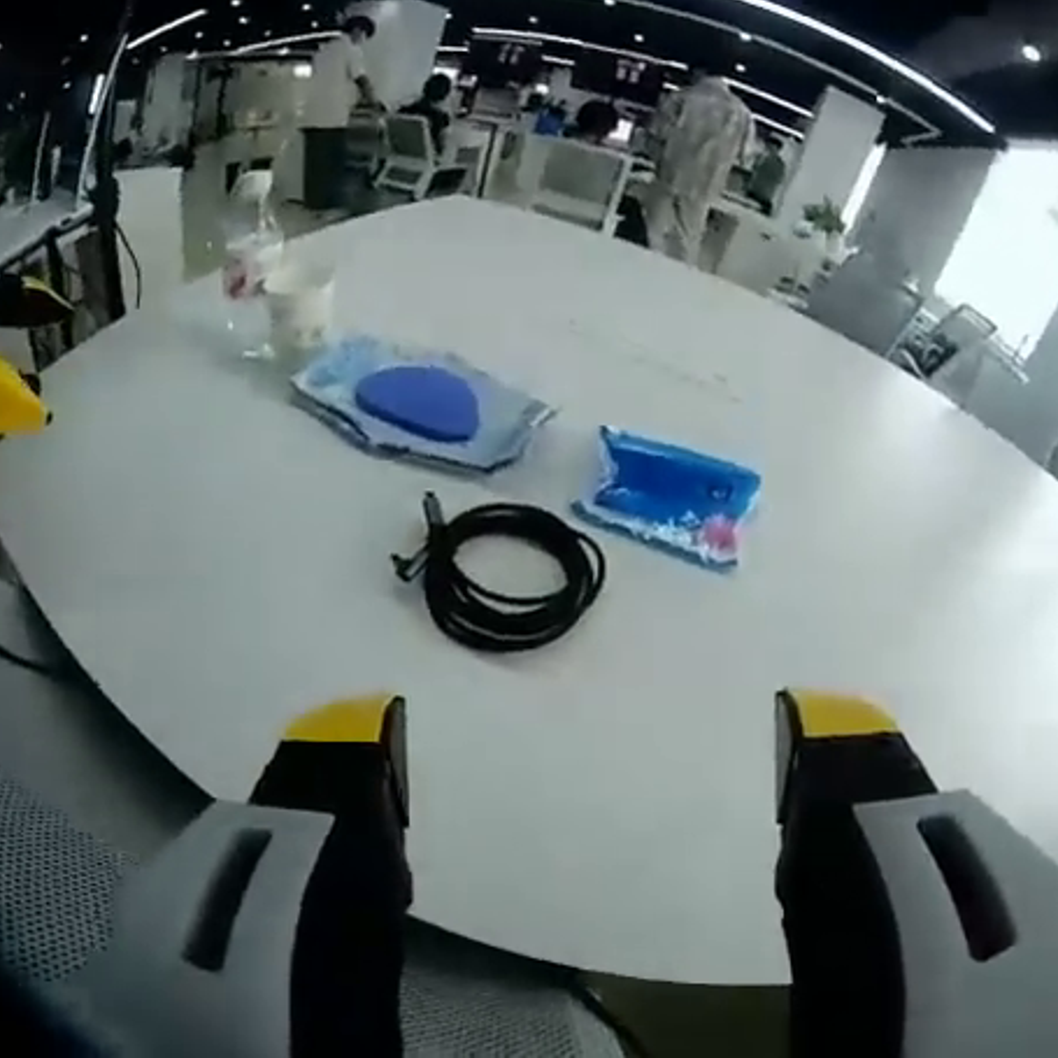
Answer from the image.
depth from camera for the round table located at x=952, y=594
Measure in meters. Approx. 0.407 m.
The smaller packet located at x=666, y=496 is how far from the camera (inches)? Approx. 14.7 in.
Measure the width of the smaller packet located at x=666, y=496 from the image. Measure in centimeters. Approx. 7.5 cm.
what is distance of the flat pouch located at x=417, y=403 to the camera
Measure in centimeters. Approx. 37.3 cm.
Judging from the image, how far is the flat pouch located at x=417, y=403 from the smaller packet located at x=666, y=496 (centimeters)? Approx. 20.9 cm.
